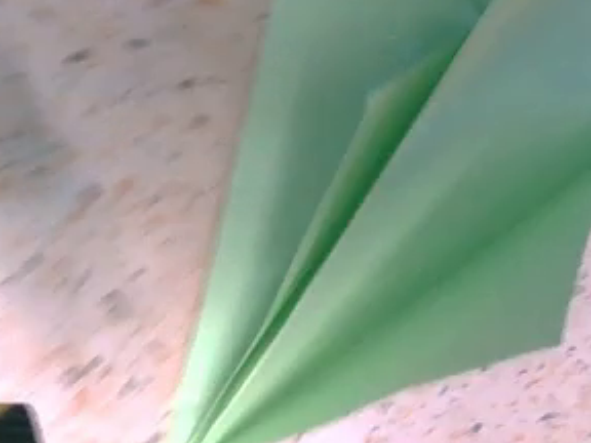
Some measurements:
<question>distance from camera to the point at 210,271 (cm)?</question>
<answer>roughly 14.3 cm</answer>
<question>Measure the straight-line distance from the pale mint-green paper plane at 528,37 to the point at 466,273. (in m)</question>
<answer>roughly 0.052 m</answer>
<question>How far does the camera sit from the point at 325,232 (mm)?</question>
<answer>roughly 147 mm</answer>
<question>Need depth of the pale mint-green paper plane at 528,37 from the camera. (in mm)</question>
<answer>roughly 134 mm</answer>
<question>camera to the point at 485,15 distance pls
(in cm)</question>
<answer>roughly 13.6 cm</answer>
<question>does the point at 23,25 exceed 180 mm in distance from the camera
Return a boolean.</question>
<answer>false</answer>
